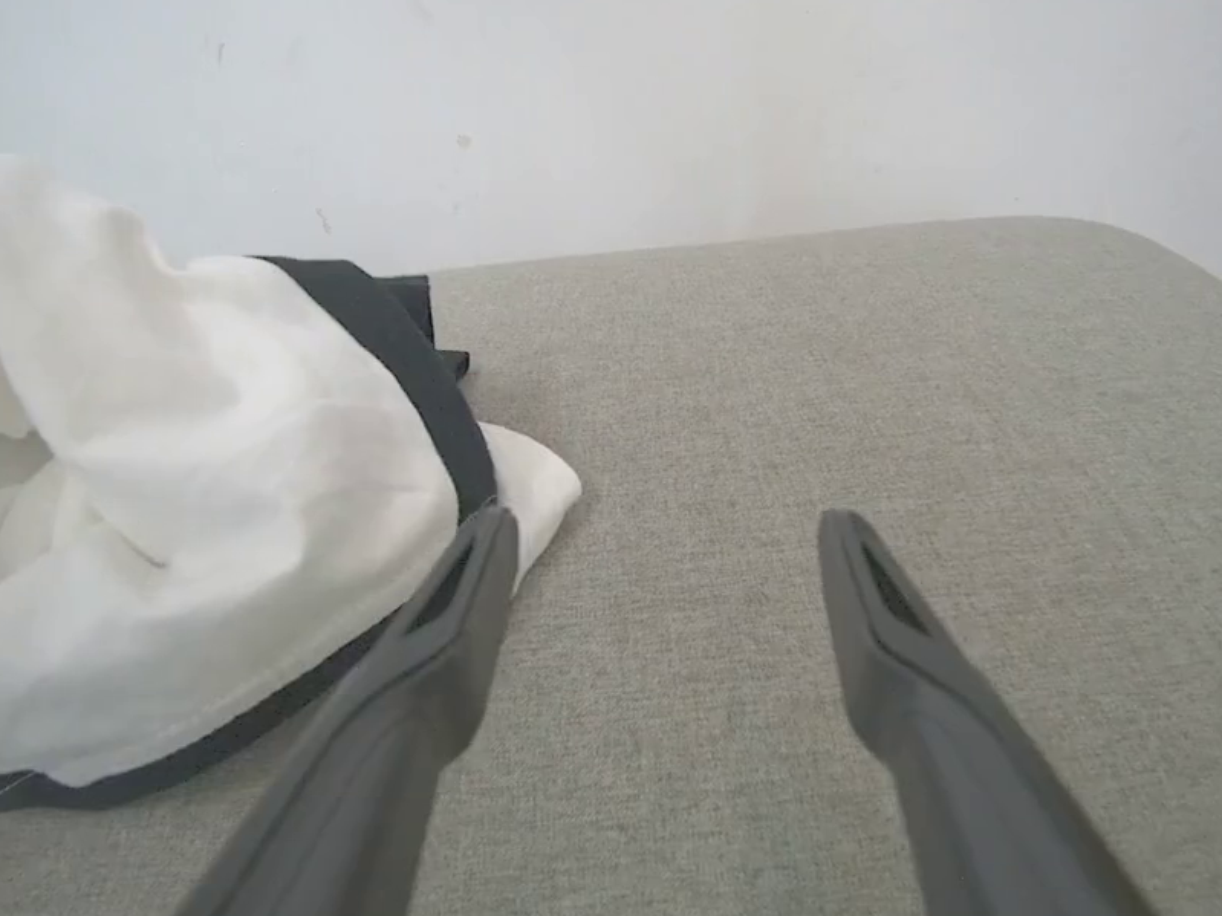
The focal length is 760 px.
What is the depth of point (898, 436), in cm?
27.5
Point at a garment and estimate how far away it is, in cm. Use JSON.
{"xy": [156, 493], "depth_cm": 16.1}
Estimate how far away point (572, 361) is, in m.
0.328
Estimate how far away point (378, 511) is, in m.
0.185
